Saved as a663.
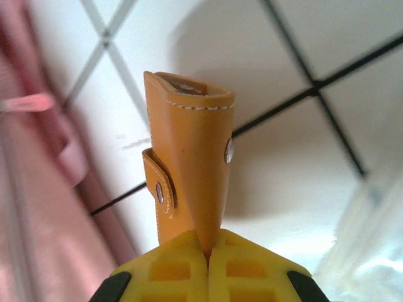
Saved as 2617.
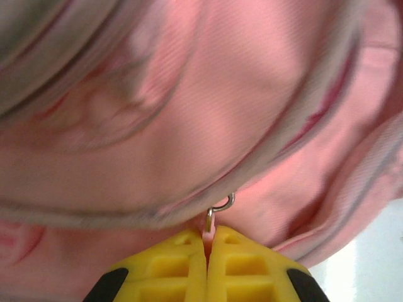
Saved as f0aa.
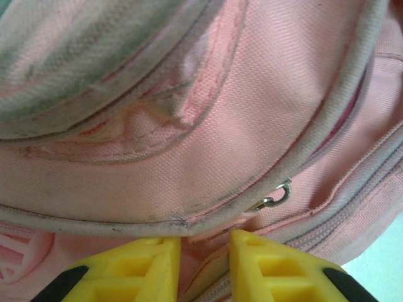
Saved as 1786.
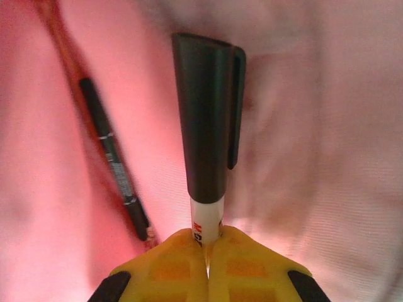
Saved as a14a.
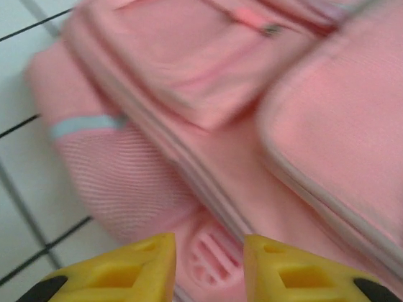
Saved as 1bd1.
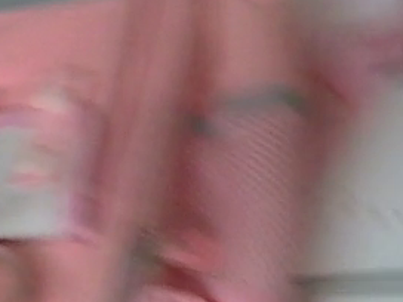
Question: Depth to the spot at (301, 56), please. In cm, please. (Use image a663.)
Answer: About 10.1 cm.

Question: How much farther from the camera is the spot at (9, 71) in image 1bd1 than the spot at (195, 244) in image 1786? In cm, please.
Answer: 22.2 cm.

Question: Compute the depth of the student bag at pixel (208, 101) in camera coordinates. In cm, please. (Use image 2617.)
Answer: About 7.9 cm.

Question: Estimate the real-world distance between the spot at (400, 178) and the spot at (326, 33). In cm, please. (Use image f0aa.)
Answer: About 6.8 cm.

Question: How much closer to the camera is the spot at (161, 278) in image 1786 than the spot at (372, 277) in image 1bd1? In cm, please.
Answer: 20.3 cm.

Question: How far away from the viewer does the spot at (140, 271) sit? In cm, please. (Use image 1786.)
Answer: About 6.4 cm.

